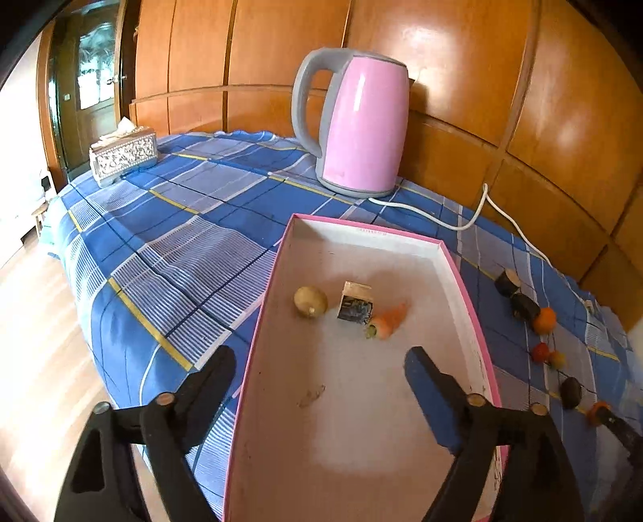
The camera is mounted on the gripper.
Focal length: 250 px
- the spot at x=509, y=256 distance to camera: 14.2 inches
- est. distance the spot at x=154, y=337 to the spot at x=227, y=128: 28.9 inches
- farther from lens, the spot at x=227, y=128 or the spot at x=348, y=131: the spot at x=227, y=128
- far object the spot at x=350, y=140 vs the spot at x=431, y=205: the spot at x=431, y=205
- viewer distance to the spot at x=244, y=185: 15.1 inches
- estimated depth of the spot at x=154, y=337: 6.8 inches
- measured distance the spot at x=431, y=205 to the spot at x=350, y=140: 7.9 inches
